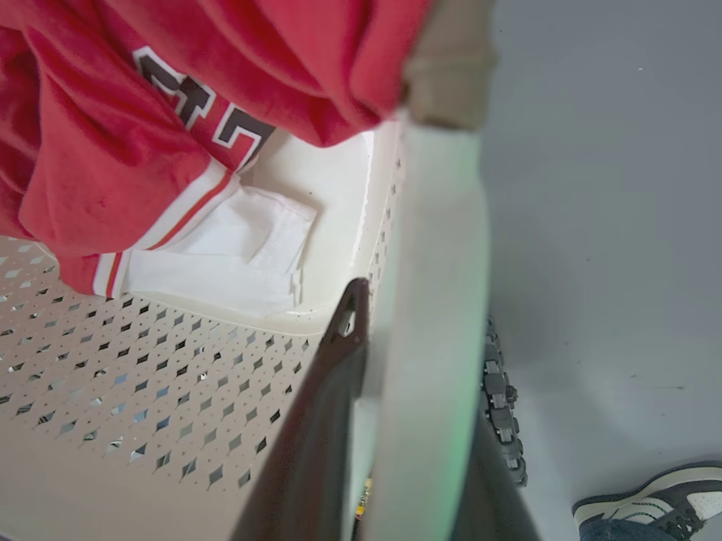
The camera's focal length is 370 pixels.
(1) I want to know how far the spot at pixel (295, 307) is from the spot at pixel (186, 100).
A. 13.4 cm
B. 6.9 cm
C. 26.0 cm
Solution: A
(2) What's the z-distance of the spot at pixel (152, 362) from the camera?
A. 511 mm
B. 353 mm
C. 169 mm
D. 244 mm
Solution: D
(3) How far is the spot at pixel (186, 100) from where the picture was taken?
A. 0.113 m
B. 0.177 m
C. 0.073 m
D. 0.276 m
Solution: B
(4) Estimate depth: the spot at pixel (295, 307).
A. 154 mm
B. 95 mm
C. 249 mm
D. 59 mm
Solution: C
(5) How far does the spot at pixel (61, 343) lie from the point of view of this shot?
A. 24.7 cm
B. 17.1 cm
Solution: A
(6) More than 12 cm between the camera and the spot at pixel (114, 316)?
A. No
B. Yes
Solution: B
